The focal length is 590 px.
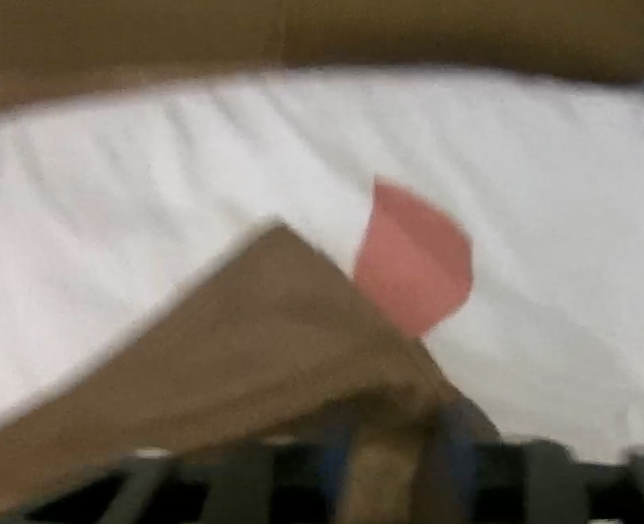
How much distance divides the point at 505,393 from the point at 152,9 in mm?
227

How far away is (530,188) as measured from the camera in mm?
259

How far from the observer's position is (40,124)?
25.0 cm

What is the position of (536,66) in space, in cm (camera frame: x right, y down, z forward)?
(11.7, -11.0, 30.0)

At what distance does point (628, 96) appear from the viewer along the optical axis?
29.0 centimetres

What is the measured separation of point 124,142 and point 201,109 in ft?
0.128

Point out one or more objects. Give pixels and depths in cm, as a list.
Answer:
- white printed bedsheet (559,192): 25.9 cm
- folded tan cloth garment (210,351): 18.4 cm

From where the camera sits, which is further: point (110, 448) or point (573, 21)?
point (573, 21)

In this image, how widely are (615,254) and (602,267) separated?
0.011 metres

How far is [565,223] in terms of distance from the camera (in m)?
0.252

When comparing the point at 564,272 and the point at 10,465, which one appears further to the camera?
the point at 564,272

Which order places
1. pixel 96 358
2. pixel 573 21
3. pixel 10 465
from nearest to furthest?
pixel 10 465
pixel 96 358
pixel 573 21

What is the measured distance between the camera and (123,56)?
0.270 metres

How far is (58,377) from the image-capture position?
0.198 m

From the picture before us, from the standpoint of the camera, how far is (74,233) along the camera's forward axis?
22.6 cm

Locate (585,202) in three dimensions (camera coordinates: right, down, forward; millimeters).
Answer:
(124, -29, 258)

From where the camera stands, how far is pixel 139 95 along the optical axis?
26.5 centimetres

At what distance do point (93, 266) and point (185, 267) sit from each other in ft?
0.122
